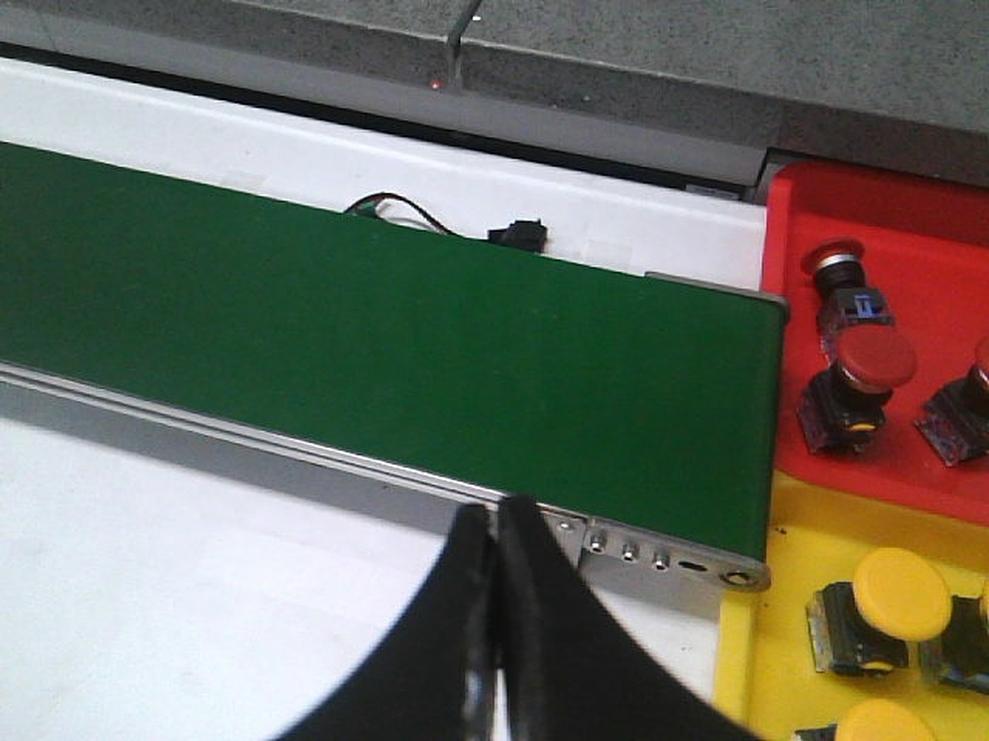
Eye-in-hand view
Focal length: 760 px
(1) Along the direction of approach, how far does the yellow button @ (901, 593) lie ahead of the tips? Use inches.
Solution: Along the gripper's pointing direction, the yellow button @ (901, 593) lies ahead of the fingertips by 6.3 in.
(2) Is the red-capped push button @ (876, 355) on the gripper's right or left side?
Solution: The red-capped push button @ (876, 355) is positioned to the gripper's right.
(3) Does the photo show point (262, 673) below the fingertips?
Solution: Yes.
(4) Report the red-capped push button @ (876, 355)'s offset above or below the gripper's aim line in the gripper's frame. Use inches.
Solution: The TCP, moving up or down in the gripper frame to center on the red-capped push button @ (876, 355), needs to go 2.5 in down.
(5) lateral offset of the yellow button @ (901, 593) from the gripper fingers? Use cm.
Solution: The horizontal offset in the image from the tool tip to the yellow button @ (901, 593) is 16.2 cm right.
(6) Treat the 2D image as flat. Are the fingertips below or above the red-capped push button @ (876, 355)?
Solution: In the 2D image, the fingertips are below the red-capped push button @ (876, 355).
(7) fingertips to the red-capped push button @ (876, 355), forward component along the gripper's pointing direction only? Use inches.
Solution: The along-axis distance from the fingertips to the red-capped push button @ (876, 355) works out to 10.2 in.
